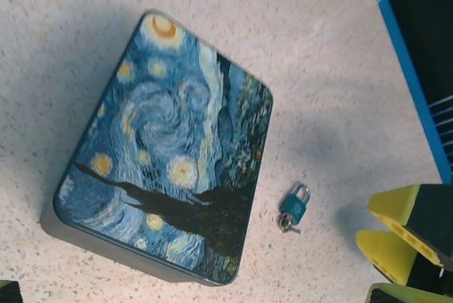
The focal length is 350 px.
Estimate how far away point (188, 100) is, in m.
0.252
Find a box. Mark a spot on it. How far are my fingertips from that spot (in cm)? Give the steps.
Where the fingertips would meet: at (191, 299), depth: about 9.3 cm
Box: at (153, 195), depth: about 21.8 cm
Ahead = object depth - fingertip depth = 21.8 - 9.3 = 12.5 cm
Right of the fingertips: about -2.2 cm
Down from the fingertips: about -2.0 cm
Straight-line distance = sqrt(ahead^2 + right^2 + down^2) = sqrt(12.5^2 + (-2.2)^2 + (-2.0)^2) = 12.8 cm
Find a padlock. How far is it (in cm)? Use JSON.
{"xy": [292, 210], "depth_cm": 36.3}
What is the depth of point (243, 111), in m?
0.277
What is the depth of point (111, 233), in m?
0.198
